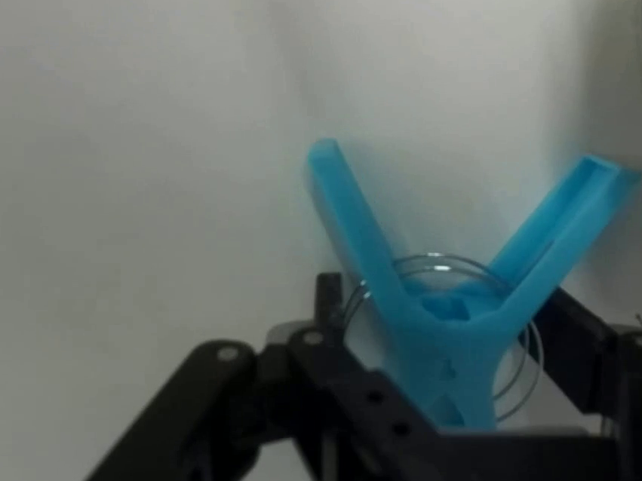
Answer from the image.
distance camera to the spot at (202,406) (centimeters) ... 10.0
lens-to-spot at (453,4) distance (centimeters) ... 14.4
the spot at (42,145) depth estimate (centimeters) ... 16.5
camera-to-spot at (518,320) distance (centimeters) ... 14.1
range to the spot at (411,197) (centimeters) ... 16.1
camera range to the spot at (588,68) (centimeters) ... 14.6
